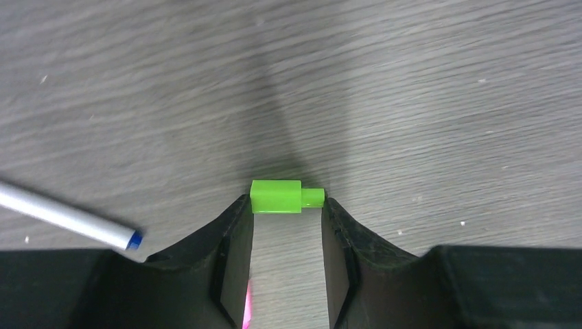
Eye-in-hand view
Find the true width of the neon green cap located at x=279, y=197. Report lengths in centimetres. 1.5 centimetres
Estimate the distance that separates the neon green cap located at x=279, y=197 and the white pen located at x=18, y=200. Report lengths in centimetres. 12.8 centimetres
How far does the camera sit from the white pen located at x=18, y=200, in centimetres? 14.4 centimetres
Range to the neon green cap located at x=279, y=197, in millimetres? 139 millimetres
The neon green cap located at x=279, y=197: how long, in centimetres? 3.6 centimetres
